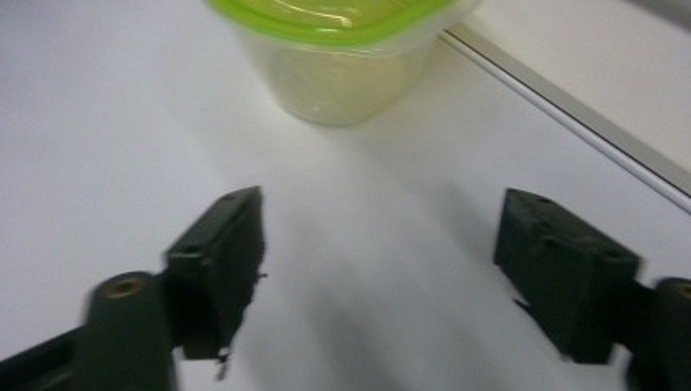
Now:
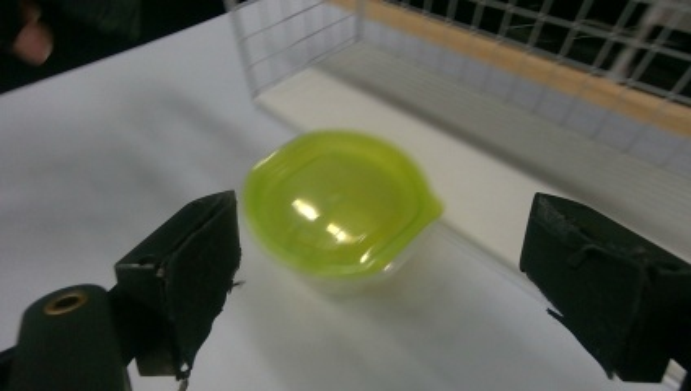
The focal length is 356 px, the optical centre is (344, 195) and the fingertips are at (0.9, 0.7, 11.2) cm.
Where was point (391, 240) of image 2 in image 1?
[391, 14]
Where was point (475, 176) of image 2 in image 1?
out of view
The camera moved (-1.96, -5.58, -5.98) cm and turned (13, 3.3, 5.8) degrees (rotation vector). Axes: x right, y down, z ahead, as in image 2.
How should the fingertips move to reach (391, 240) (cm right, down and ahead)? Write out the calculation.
Match in image 1: (391, 14)
Lens distortion: small
Without the rotation = (391, 14) rotated by (-13, -3.3, -5.8) degrees = (354, 105)
Parallax in y = 105 - 240 = -135 px
Pixels from centre = 105 - 195 = -90 px
Depth = (focal length * move down - pixels from centre * move ahead) / parallax = (356 * (-5.58) - (-90) * (-5.98)) / (-135) = (-1986.48 - 538.2) / (-135) = -2524.68 / (-135) = 18.7 cm
Right of the camera = (x - centre x) * depth / focal length = (391 - 344) * 18.7 / 356 = 2.5 cm
Down from the camera = (y - centre y) * depth / focal length = (240 - 195) * 18.7 / 356 = 2.4 cm
Offset = (right, down, depth) - fingertips = (2.5, 2.4, 18.7) - (0.9, 0.7, 11.2) = (1.6, 1.7, 7.5) cm
Would closing now pinch that exact spot? no
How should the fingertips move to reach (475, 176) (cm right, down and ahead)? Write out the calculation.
Match in image 1: out of view, so can't triangulate
Depth by eye: about 27.2 cm
Right of the camera = (x - centre x) * depth / focal length = (475 - 344) * 27.2 / 356 = 10.0 cm
Down from the camera = (y - centre y) * depth / focal length = (176 - 195) * 27.2 / 356 = -1.5 cm
Offset = (right, down, depth) - fingertips = (10.0, -1.5, 27.2) - (0.9, 0.7, 11.2) = (9.1, -2.2, 16.0) cm
Would closing now pinch that exact spot? no
